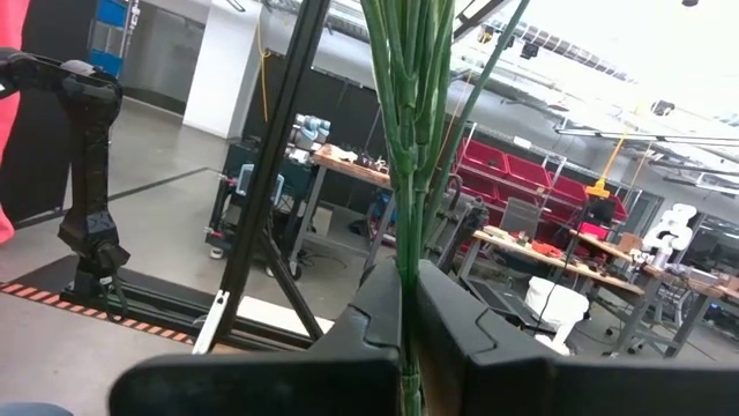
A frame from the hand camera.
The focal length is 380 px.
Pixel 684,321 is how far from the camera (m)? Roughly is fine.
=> 3.3 metres.
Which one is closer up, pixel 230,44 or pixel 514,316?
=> Pixel 514,316.
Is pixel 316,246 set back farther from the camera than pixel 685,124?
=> No.
